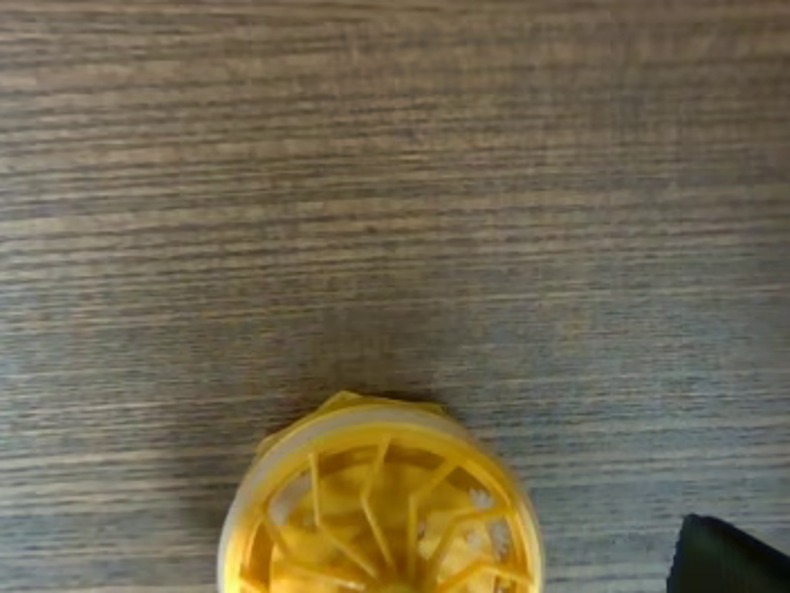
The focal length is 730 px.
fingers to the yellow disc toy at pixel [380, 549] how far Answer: Close to 1.8 cm.
